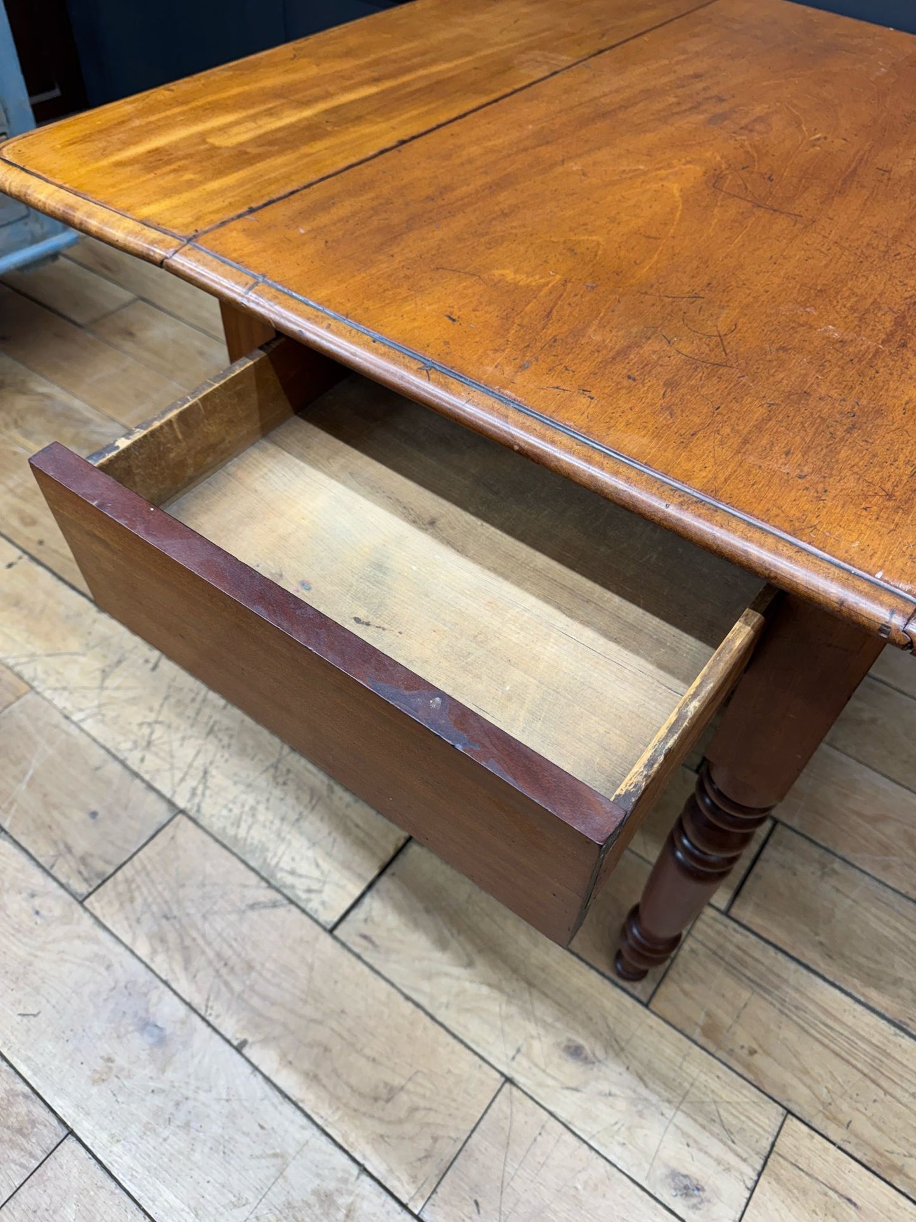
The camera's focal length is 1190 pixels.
Prompt: How wide is the turned table leg at pixel (747, 768), for grasping purposes, in m?
Response: 0.1 m

Prompt: Please report the distance between the lens and the turned table leg at pixel (747, 768).
1: 2.2 m
2: 1.2 m
3: 0.4 m
4: 0.7 m
Response: 2

